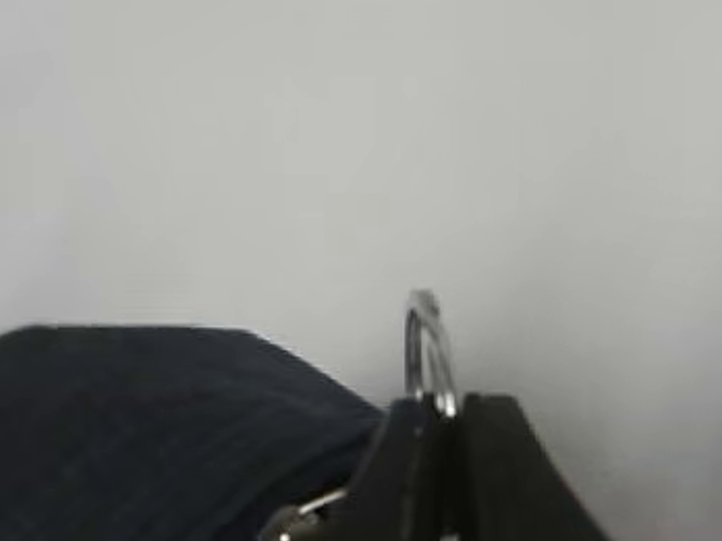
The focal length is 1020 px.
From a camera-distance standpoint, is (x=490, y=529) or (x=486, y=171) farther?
(x=486, y=171)

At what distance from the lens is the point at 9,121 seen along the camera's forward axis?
48.8 cm

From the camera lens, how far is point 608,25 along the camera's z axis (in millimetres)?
390

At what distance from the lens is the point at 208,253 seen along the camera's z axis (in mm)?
403

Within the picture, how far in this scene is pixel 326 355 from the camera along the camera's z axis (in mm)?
358

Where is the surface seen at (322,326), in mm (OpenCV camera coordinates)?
(-13, 20, 365)

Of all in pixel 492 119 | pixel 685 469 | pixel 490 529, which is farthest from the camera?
pixel 492 119

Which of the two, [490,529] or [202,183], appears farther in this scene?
[202,183]

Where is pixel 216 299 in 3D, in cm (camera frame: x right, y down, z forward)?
(-5.4, 1.1, 38.9)

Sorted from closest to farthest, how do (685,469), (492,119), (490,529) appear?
(490,529)
(685,469)
(492,119)

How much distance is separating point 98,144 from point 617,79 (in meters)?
0.226

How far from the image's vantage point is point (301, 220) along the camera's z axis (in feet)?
1.295

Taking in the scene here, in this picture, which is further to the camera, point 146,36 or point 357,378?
point 146,36

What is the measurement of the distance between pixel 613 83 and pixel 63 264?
231 mm

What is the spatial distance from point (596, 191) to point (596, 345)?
0.063m

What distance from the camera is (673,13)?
38.1cm

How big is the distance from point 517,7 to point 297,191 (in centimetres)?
11.9

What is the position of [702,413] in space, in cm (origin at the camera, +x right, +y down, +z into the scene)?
(9.9, 4.2, 28.9)

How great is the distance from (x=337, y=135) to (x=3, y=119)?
0.568 ft

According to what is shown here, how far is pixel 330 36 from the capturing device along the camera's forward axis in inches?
17.43

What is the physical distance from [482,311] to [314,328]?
2.46 inches

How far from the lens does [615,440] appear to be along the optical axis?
296 millimetres

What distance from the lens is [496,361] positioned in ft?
1.080
